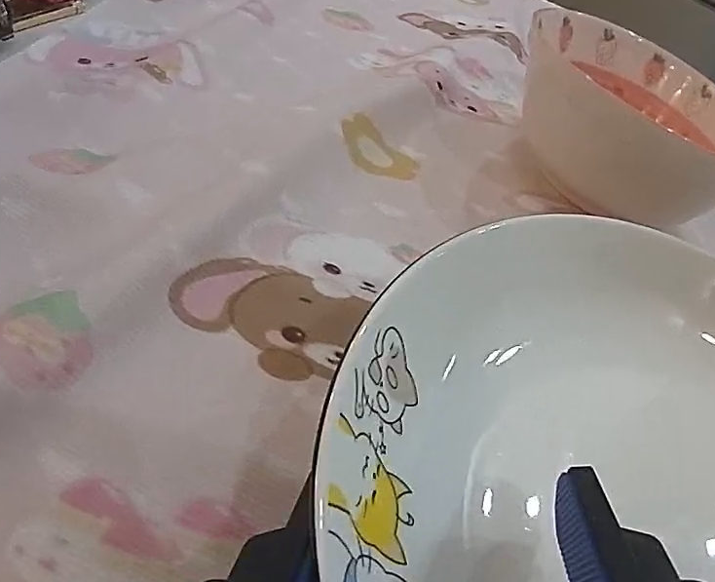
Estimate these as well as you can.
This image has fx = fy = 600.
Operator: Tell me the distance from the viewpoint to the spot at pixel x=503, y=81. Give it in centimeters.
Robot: Around 31.0 centimeters
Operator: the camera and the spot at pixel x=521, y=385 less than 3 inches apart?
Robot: No
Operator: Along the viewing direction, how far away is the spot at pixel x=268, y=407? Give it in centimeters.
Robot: Around 14.2 centimeters
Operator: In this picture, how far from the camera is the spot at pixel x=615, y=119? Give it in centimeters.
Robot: Around 18.9 centimeters
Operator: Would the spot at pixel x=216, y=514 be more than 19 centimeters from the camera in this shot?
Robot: No
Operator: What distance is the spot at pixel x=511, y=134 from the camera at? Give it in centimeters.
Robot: Around 26.5 centimeters
